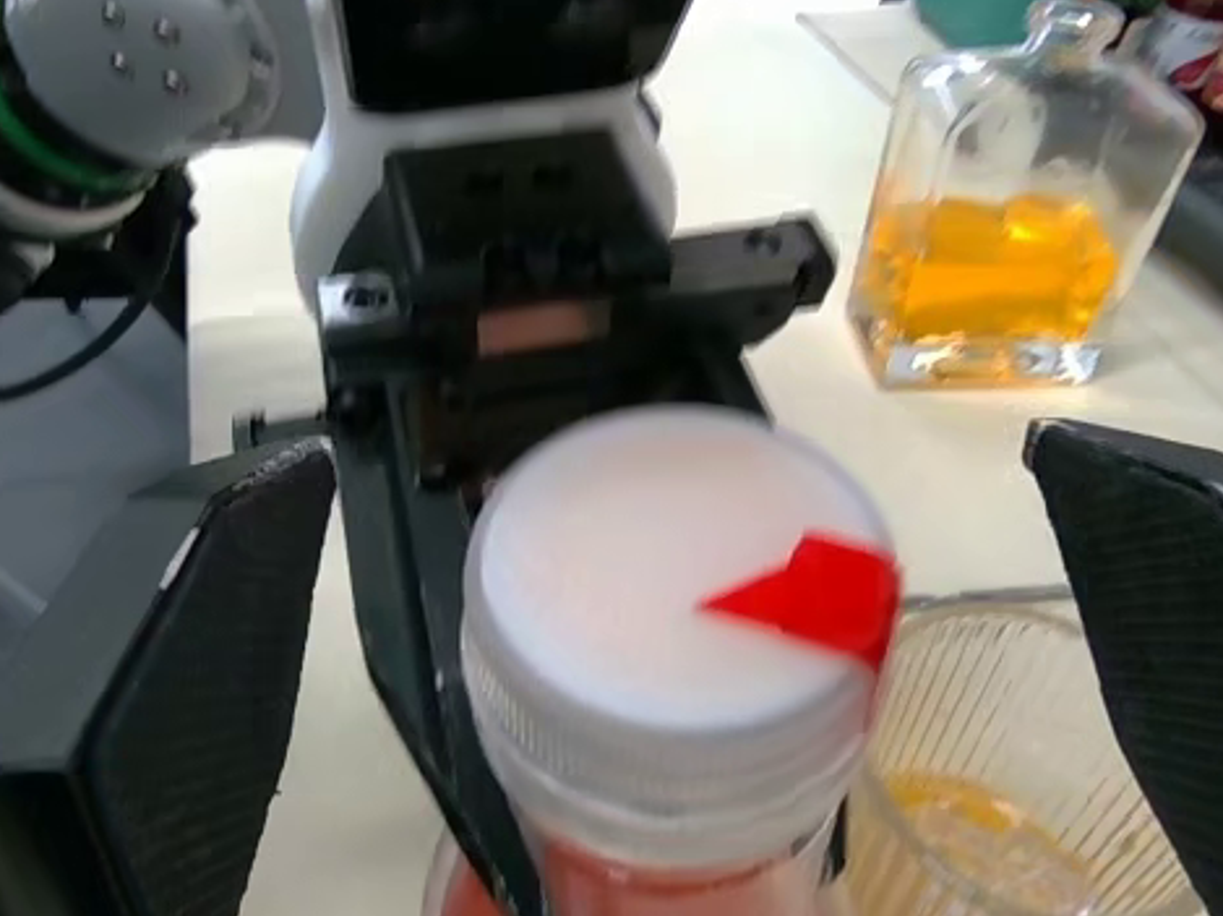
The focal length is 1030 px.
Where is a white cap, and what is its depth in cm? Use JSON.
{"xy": [658, 732], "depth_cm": 7.6}
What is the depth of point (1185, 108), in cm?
35.0
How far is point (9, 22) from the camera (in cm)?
22.0
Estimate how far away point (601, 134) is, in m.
0.152
